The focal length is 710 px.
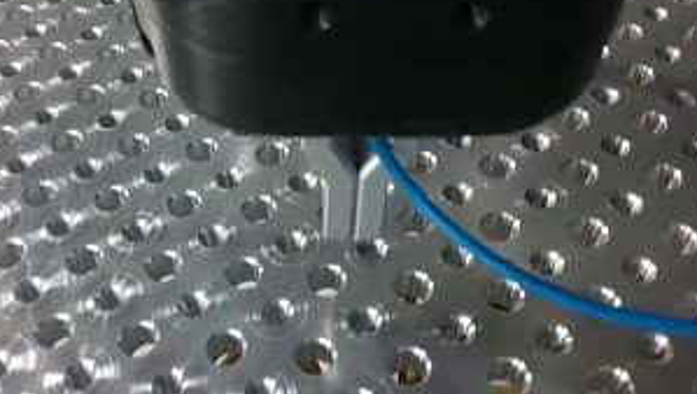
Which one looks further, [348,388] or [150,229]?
[150,229]

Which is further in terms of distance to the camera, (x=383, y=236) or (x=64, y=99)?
(x=64, y=99)

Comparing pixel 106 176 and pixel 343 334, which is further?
pixel 106 176

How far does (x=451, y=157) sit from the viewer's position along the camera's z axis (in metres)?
0.19

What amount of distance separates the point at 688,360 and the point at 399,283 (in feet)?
0.20

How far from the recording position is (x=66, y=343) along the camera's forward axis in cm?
15.8

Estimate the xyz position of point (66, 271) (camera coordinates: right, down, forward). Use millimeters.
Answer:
(-69, 18, 170)

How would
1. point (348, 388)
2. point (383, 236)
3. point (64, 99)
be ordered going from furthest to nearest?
1. point (64, 99)
2. point (383, 236)
3. point (348, 388)

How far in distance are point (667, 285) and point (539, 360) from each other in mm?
36

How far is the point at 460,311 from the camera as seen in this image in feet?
0.53

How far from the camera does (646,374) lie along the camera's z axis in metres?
0.15

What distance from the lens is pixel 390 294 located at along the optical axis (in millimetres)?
165

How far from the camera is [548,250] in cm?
17.2

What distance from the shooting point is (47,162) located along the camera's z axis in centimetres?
19.4

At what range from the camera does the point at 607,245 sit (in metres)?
0.17

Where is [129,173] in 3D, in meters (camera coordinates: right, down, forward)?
(-0.060, -0.006, 0.191)

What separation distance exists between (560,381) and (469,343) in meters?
0.02

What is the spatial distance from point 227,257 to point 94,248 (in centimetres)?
3.4

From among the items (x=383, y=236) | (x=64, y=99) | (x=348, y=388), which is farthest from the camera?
(x=64, y=99)

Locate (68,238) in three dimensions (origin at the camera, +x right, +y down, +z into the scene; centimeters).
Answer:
(-7.1, 1.1, 17.7)

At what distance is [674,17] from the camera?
8.99 inches

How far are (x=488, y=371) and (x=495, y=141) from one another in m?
0.07

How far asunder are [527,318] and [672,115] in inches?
3.14
